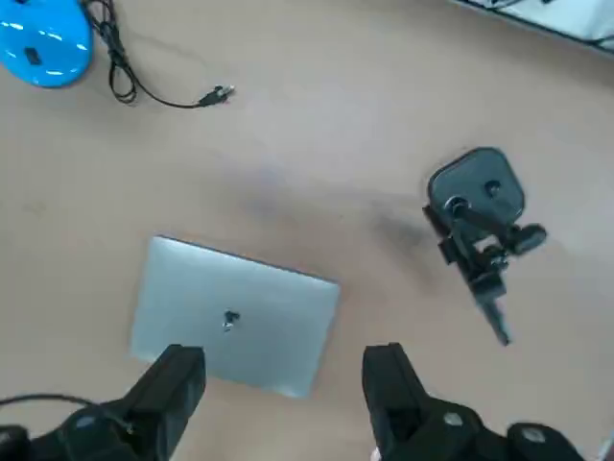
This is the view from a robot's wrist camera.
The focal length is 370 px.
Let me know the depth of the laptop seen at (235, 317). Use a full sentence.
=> Relative to the camera, the laptop seen at (235, 317) sits at a depth of 593 mm.
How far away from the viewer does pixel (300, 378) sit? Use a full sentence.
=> The distance between the camera and pixel (300, 378) comes out to 615 mm.
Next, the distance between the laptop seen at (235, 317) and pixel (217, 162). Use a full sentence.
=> From the laptop seen at (235, 317) to pixel (217, 162) it is 243 mm.
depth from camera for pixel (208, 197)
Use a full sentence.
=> In this image, the depth of pixel (208, 197) is roughly 563 mm.
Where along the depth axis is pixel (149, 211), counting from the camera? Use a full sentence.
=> The estimated depth of pixel (149, 211) from the camera is 568 mm.
